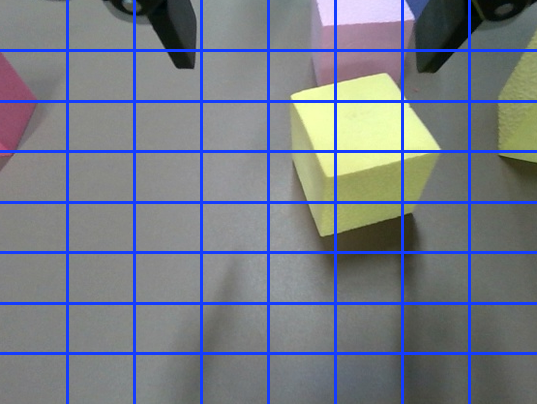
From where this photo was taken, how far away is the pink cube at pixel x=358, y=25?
236 millimetres.
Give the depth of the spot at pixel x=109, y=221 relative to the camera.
239 millimetres.
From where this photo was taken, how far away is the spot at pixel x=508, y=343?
182 millimetres.
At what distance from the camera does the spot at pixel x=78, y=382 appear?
189 millimetres.
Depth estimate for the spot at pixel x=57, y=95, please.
311 millimetres.
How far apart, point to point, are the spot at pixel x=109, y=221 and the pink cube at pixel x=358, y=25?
202 millimetres.
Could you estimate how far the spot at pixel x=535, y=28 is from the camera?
319 millimetres.
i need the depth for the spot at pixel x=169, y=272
217 millimetres.
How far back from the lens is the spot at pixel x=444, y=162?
246 millimetres.
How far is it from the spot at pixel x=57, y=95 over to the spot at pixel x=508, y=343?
357 millimetres.
